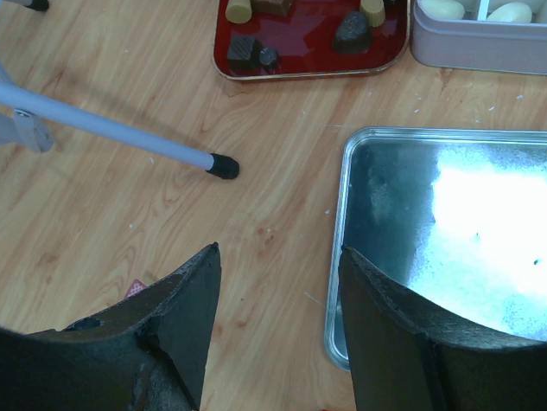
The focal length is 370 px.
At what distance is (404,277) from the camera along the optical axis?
0.905ft

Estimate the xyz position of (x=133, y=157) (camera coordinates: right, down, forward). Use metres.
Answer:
(-0.135, -0.047, 0.363)

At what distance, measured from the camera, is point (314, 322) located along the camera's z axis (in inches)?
11.43

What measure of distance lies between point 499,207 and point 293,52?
0.21 metres

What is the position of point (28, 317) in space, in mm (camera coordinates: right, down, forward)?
(-240, 110, 366)

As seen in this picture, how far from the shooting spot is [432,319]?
0.08 metres

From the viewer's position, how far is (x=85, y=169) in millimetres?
377

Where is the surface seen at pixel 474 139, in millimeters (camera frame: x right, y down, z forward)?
(152, -50, 277)

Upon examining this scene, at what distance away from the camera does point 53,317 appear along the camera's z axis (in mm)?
358

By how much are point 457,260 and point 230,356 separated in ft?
0.63

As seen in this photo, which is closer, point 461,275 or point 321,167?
point 461,275

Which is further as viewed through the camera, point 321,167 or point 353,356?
point 321,167

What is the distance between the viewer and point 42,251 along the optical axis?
0.37 metres

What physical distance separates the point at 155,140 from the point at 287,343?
18.5 centimetres

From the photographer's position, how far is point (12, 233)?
0.39m

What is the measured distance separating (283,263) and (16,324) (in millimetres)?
277

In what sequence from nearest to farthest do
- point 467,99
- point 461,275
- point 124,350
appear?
point 124,350 → point 461,275 → point 467,99

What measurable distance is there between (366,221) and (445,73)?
0.13m

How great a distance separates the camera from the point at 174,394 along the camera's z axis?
83 millimetres

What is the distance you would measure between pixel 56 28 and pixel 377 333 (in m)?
0.48

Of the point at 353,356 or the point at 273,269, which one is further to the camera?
the point at 273,269

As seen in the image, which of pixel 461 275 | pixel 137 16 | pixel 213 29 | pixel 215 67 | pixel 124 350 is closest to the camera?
pixel 124 350

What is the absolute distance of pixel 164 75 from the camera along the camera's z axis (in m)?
0.37
